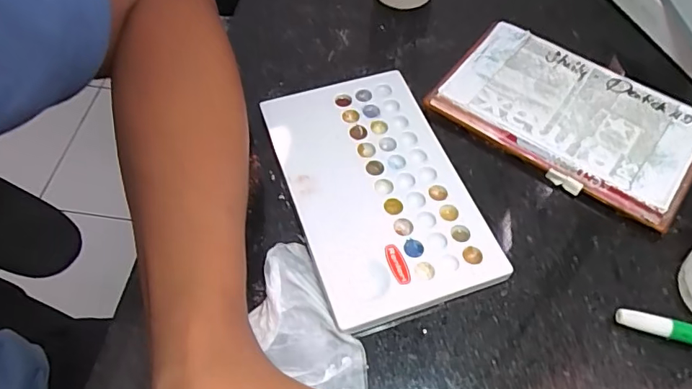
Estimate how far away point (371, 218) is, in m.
0.27
